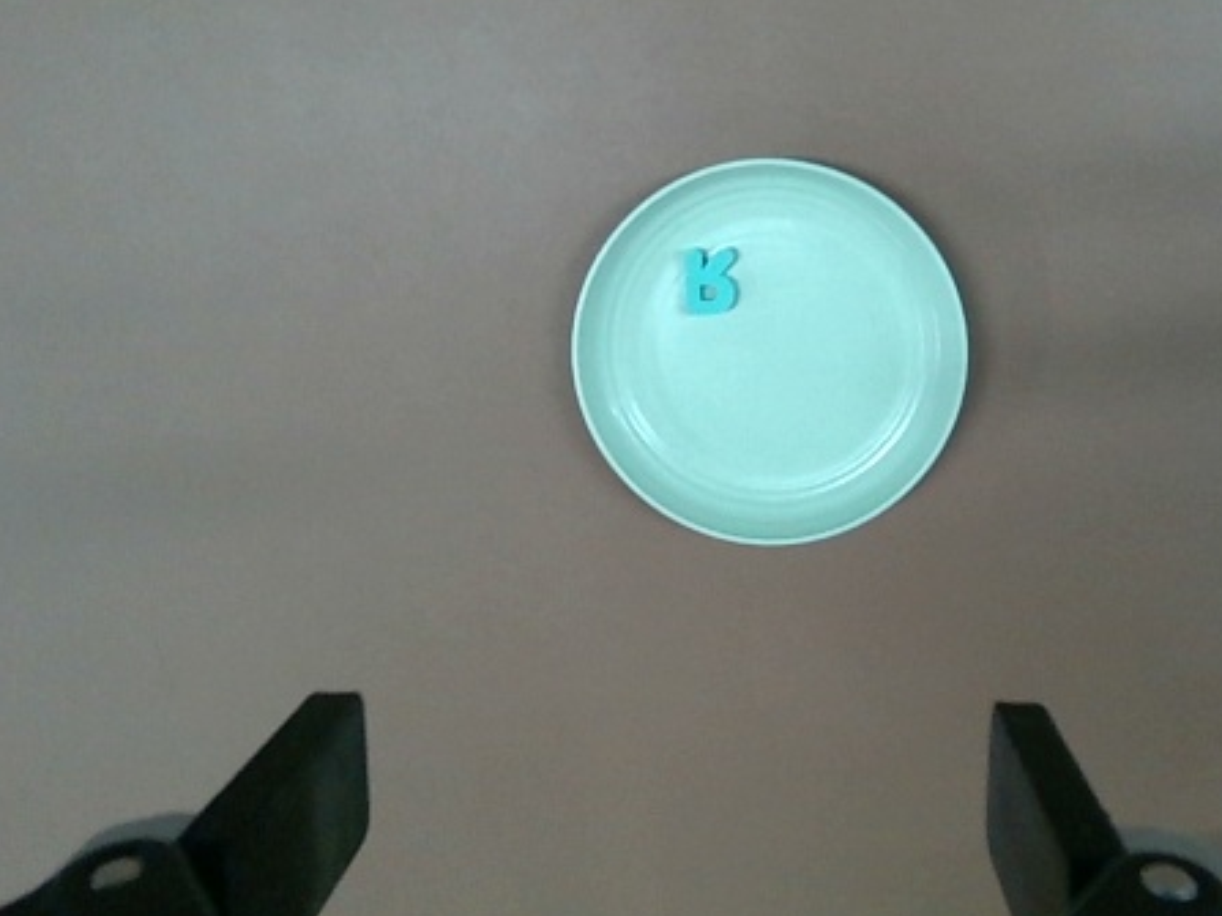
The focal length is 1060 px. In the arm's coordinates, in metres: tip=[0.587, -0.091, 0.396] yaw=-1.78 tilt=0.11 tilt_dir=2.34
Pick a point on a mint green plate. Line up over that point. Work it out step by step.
Mint green plate: pixel (772, 384)
Where the gripper would land: (772, 337)
Offset right in the picture ≈ 0.000 m
Offset up in the picture ≈ -0.025 m
Picture right, in the arm's axes = (cos(yaw), sin(yaw)) = (cos(-1.78), sin(-1.78)) = (-0.208, -0.978)
Picture up, in the arm's axes = (-sin(yaw), cos(yaw)) = (0.978, -0.208)
Move = offset right × picture right + offset up × picture up = 0.000 × (-0.208, -0.978) + (-0.025) × (0.978, -0.208) = (-0.024, 0.005) m
New position = tip + move = (0.587, -0.091) + (-0.024, 0.005) = (0.563, -0.086) m
Distance to move = √((-0.024)² + 0.005²) = 0.025 m
Already lined up (within 0.02 m)? 0.025 ≥ 0.02, so no
